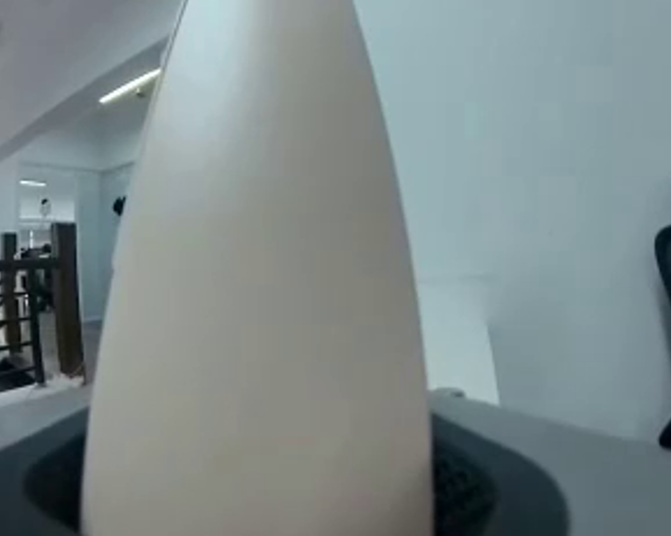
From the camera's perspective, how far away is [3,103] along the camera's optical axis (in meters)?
2.337

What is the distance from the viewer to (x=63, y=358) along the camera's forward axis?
2.084 metres

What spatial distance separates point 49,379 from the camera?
2083mm

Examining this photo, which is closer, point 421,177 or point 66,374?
point 421,177

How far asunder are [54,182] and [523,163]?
19.204ft

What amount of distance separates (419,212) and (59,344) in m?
2.566

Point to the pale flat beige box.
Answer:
(254, 316)

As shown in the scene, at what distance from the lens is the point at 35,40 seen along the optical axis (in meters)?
2.035

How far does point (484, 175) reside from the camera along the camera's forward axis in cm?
107.7

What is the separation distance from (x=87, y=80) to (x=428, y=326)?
2427mm

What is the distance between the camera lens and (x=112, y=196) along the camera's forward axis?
473.9 cm

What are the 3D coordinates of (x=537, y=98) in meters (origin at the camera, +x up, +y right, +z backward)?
(0.496, 0.655, -0.991)

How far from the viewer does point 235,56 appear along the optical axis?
0.305ft

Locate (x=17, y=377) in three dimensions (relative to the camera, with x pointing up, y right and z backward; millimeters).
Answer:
(-1070, -2613, -2209)

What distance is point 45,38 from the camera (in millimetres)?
1951

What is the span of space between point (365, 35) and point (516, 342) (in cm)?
116.4

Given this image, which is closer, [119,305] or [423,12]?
[119,305]

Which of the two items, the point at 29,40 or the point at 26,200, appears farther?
the point at 26,200
